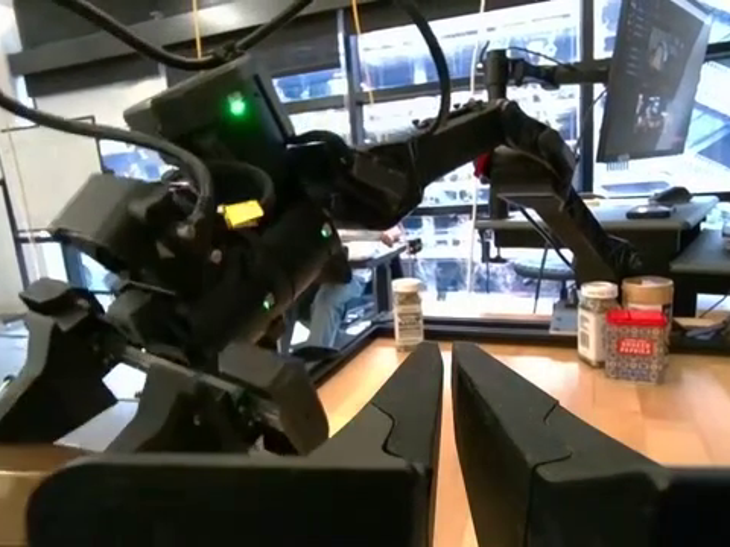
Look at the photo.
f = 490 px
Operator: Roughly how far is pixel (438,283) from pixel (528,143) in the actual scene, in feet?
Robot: approx. 10.0 feet
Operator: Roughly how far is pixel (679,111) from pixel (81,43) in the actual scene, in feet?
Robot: approx. 14.5 feet
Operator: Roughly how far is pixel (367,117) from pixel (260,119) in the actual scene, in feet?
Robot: approx. 11.0 feet
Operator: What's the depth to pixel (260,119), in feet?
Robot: approx. 0.9 feet
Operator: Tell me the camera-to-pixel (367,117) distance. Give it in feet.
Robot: approx. 11.4 feet
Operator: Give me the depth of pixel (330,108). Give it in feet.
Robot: approx. 11.6 feet
